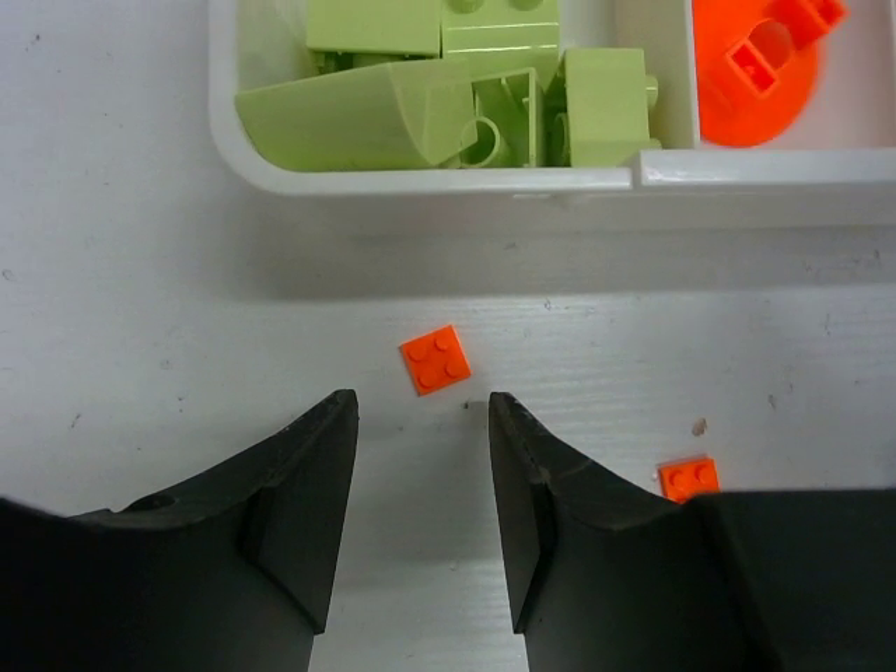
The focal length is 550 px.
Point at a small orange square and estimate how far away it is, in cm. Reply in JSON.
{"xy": [437, 364], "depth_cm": 15.9}
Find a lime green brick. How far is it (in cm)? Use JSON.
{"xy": [402, 115], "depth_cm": 9.5}
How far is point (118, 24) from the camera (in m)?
0.157
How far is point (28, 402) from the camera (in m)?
0.151
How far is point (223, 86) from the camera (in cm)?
9.9
